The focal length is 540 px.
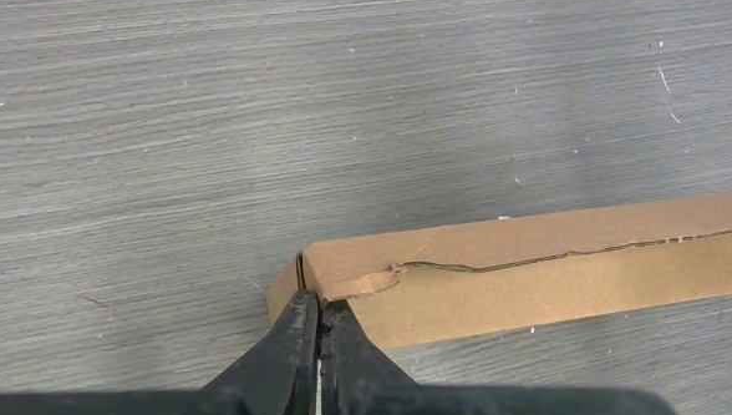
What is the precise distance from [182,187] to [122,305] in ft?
0.220

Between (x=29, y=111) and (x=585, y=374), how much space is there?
1.089 ft

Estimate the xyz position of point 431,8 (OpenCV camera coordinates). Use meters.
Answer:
(0.038, -0.119, 0.336)

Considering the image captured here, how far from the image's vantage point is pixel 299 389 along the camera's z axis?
0.082 meters

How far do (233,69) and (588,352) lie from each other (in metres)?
0.255

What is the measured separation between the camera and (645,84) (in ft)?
1.188

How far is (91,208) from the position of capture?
0.262 meters

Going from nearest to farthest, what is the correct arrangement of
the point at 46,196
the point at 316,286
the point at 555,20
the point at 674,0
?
the point at 316,286 → the point at 46,196 → the point at 555,20 → the point at 674,0

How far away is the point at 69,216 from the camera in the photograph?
25.8 centimetres

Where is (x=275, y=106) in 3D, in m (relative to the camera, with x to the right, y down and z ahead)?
(-0.050, -0.055, 0.298)

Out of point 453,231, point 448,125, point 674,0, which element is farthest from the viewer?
point 674,0

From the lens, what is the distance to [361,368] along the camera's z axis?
92mm

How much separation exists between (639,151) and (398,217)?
0.164 metres

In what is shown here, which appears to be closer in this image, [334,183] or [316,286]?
[316,286]

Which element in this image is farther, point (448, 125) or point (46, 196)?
point (448, 125)

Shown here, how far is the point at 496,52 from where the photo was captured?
0.340m

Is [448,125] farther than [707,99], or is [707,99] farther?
[707,99]

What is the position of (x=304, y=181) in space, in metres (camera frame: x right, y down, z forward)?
(-0.034, -0.014, 0.292)

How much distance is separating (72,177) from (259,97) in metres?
0.106

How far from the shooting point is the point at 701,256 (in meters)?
0.181

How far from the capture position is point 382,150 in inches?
12.11

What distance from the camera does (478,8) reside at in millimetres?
345

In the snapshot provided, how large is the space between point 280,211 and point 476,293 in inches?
5.94
